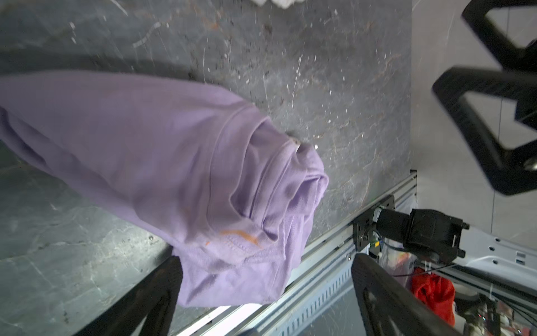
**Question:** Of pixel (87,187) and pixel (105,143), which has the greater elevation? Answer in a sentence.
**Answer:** It's pixel (105,143).

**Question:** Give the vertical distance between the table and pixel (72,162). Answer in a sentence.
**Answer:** It's 0.023 metres up.

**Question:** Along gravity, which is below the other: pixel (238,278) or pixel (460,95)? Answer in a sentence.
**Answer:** It's pixel (238,278).

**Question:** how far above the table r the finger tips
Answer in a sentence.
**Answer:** The tips are 0.133 metres up.

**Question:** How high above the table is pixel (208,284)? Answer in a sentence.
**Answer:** It's 0.034 metres up.

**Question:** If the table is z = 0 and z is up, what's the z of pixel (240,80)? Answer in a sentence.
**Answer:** Its height is 0.000 metres.

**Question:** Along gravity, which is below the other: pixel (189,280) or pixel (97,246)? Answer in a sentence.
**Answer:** It's pixel (97,246).

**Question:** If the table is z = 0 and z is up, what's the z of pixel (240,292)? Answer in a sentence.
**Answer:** Its height is 0.034 metres.

